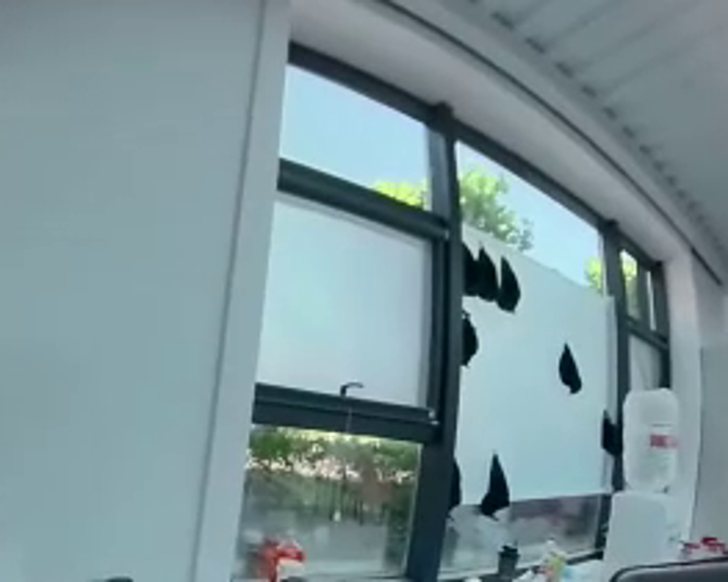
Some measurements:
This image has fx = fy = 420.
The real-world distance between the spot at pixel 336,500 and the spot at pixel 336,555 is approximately 0.2 m.
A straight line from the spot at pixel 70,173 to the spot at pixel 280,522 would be 1.2 m long.
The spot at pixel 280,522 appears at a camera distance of 1.3 m.
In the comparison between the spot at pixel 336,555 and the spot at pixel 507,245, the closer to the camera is the spot at pixel 336,555.
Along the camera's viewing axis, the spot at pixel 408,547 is 1.6 m out.
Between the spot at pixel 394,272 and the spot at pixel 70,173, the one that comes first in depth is the spot at pixel 70,173.
